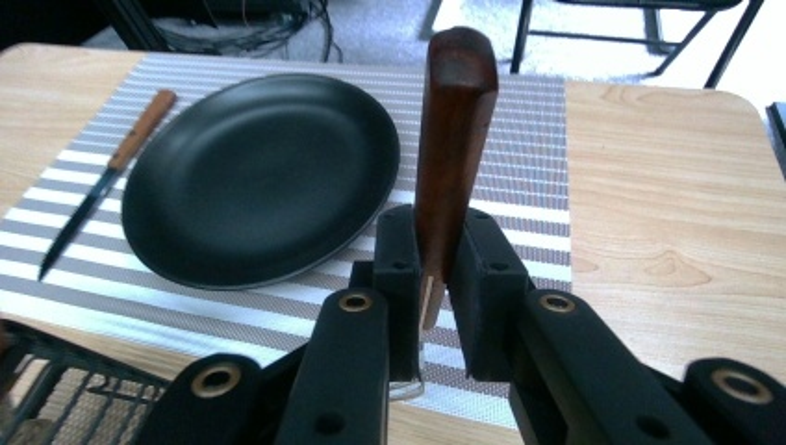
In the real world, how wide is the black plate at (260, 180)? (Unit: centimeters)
21 centimeters.

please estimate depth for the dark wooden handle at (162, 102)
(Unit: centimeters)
40 centimeters.

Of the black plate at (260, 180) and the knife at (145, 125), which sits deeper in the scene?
The knife.

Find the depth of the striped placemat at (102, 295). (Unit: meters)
0.29 meters.

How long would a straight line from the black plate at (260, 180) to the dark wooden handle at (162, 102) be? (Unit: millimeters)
165 millimeters.

